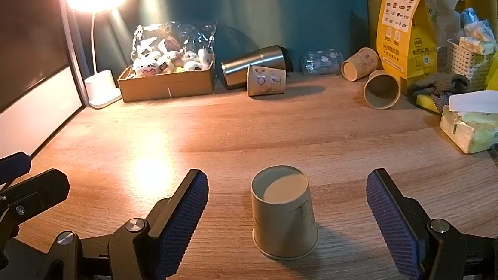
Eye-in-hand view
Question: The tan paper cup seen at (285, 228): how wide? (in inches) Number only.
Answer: 2.2

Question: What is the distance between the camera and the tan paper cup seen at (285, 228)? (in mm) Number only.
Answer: 224

